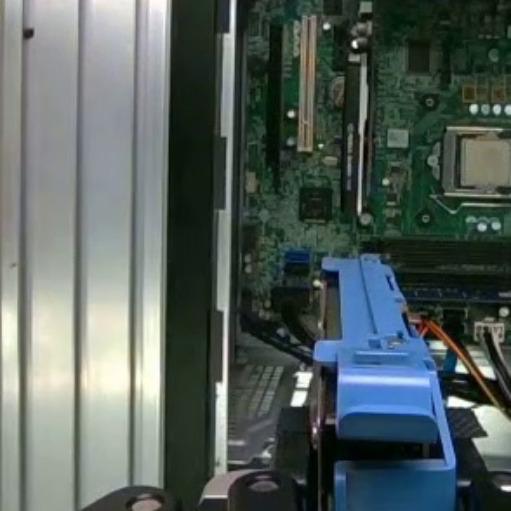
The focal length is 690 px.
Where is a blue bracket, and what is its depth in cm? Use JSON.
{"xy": [395, 499], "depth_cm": 12.4}
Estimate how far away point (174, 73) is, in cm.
29.2
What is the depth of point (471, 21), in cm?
44.4
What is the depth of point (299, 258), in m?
0.449
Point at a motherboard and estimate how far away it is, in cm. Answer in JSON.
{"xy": [433, 134], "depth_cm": 44.8}
